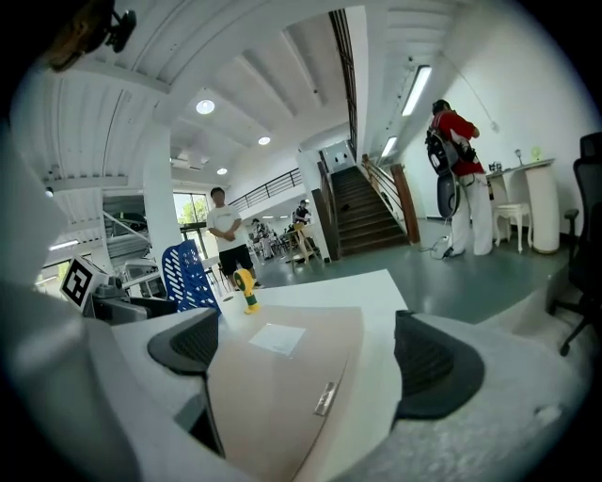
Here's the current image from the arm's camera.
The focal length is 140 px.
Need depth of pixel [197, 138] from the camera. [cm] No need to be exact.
446 cm

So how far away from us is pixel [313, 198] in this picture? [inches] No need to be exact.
96 in

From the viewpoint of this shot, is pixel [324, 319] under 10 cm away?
no

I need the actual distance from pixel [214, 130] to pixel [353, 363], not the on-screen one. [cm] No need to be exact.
772 cm

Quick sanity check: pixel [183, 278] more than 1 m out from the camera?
no

